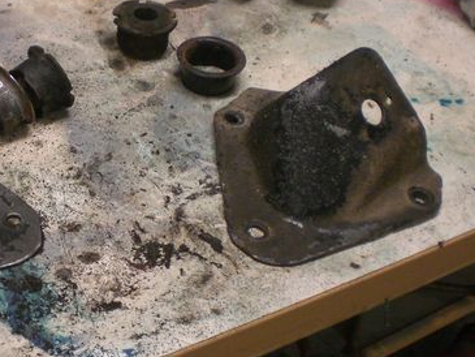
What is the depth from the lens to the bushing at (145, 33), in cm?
93.5
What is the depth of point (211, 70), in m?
0.879
